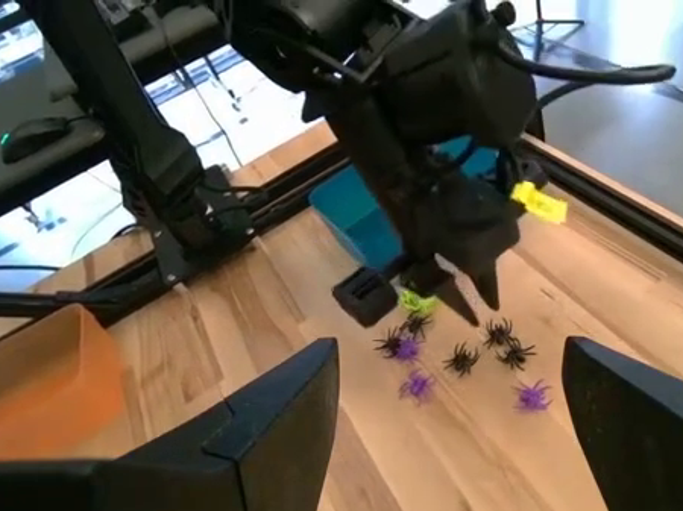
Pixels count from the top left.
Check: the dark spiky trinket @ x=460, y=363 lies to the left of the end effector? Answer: Nope
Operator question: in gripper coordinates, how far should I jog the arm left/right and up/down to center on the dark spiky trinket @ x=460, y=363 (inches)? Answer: Go 1.2 inches right and 6.7 inches down.
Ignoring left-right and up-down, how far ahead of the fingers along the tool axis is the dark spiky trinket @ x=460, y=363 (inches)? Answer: Around 11.1 inches forward.
